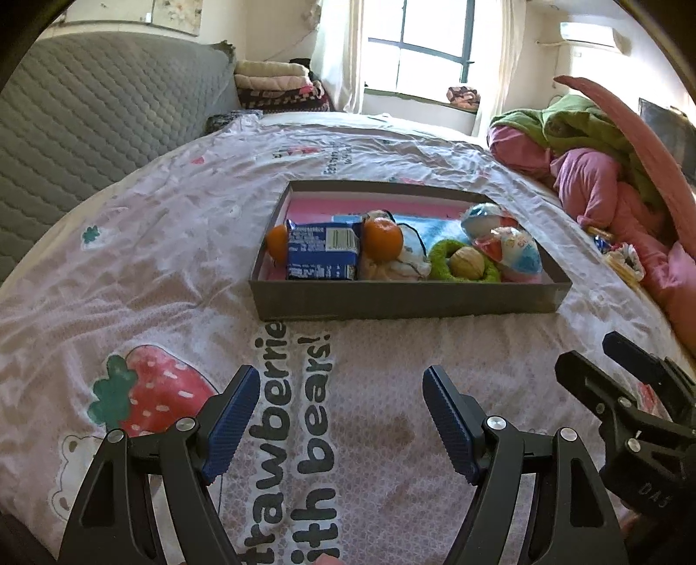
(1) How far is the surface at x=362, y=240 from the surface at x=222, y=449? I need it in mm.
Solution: ~185 mm
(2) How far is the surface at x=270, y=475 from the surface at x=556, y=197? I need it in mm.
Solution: ~952 mm
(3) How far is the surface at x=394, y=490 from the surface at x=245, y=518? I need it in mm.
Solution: ~78 mm
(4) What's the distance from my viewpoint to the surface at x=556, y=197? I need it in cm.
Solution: ~60.2 cm
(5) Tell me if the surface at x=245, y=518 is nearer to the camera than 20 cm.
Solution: yes
